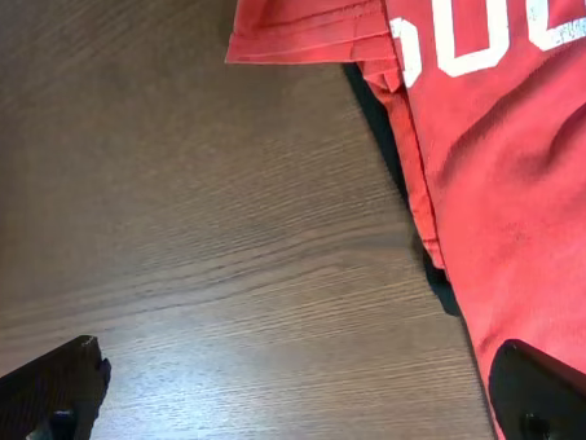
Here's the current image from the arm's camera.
Relative to where the gripper currently aims, the red T-shirt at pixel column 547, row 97 lies 101 mm right and 41 mm up.
Along the gripper's pointing direction, the red T-shirt lies ahead of the fingertips by 101 mm.
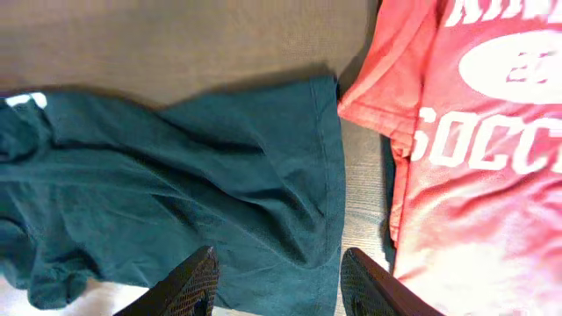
Relative to where the gripper currently aims, the red garment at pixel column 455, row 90 lies 157 mm right and 20 mm up.
Along the gripper's pointing direction, the red garment lies ahead of the fingertips by 185 mm.
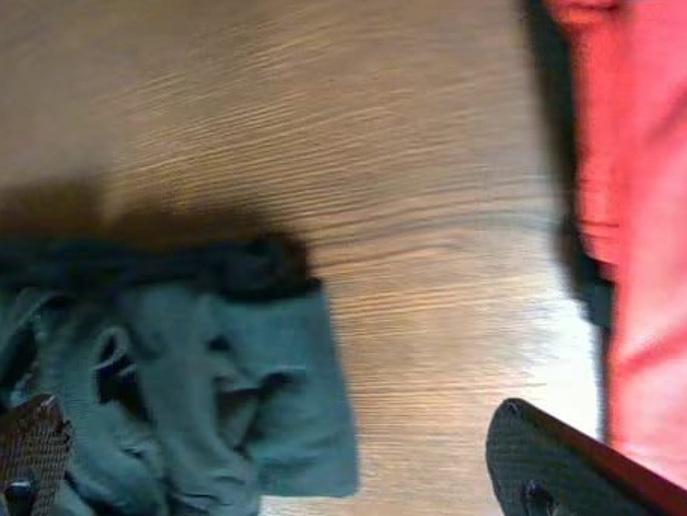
Relative to where the gripper currently aims, the cloth at pixel column 665, row 30 lies 118 mm right and 69 mm up.
Along the gripper's pointing direction, the dark garment at pixel column 177, row 344 lies ahead of the fingertips by 103 mm.
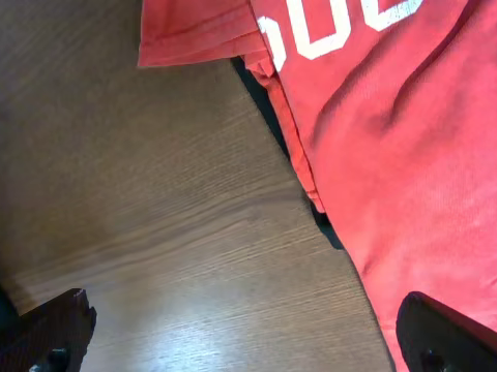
Relative to where the gripper currently aims, the red T-shirt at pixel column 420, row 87 lies 88 mm right and 46 mm up.
Along the gripper's pointing direction, the red T-shirt lies ahead of the fingertips by 101 mm.
